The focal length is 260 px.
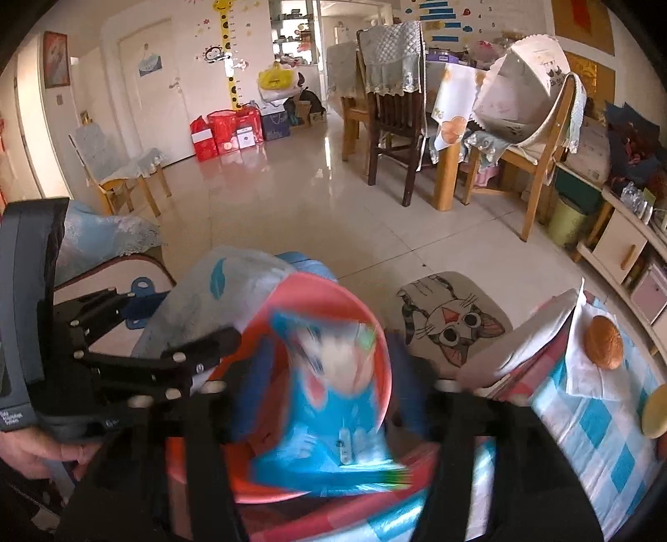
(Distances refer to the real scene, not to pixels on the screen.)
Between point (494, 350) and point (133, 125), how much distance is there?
11.405 feet

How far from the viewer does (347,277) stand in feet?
3.15

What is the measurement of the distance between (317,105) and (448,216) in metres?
2.55

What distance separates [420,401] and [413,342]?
0.40 m

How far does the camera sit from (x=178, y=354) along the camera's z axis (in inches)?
4.20

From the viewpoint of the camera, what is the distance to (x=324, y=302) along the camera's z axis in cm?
24.8

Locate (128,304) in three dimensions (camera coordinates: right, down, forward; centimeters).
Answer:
(-15.1, 2.4, 14.7)

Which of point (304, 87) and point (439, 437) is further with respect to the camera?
point (304, 87)

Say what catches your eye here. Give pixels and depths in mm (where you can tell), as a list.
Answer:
- blue check cloth (605, 437)
- brown bun (603, 342)
- cat-face cushion (455, 320): 472 mm
- red basin (377, 333)
- blurred blue wrapper (330, 429)

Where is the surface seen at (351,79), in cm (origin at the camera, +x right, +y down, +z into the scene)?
(12.6, -110.0, 115.3)

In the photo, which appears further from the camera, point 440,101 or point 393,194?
point 393,194

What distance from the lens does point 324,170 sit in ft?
5.65

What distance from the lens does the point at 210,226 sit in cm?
130.5

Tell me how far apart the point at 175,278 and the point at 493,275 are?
1381 mm

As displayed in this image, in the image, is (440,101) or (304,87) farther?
(304,87)

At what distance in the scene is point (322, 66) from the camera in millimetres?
2768

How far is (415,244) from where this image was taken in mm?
1064

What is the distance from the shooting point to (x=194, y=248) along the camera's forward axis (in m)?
1.17
